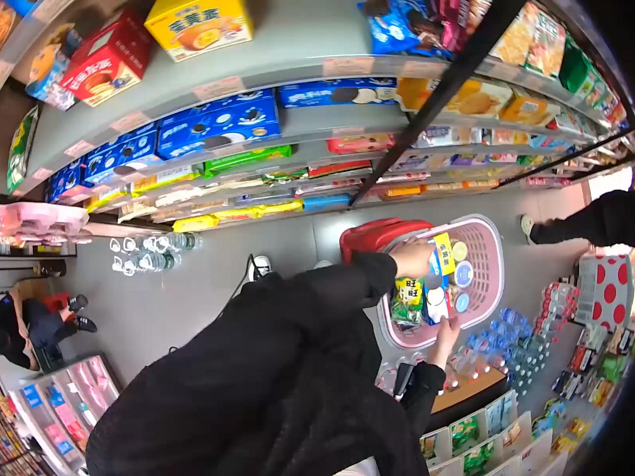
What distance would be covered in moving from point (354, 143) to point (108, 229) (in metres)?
1.33

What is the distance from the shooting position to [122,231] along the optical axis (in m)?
0.99

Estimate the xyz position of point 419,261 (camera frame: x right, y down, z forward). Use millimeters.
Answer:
(181, 42, 403)

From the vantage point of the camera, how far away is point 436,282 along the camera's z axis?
54.1 cm

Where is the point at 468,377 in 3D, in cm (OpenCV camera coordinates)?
(88.8, 78.1, 101.6)

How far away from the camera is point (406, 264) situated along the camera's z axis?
0.40 meters

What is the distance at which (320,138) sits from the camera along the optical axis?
1.328 feet

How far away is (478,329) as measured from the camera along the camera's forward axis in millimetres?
1305

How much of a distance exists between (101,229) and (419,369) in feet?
5.06

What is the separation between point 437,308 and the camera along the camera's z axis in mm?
541

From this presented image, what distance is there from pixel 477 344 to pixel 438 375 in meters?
1.24

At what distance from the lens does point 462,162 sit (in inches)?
28.93

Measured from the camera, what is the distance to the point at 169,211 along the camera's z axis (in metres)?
0.88

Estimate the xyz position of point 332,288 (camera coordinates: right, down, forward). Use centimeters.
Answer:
(2.1, 6.6, 31.8)

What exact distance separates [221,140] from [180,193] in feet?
1.38

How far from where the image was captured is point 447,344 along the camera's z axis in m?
0.42

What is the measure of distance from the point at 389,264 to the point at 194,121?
38.7cm
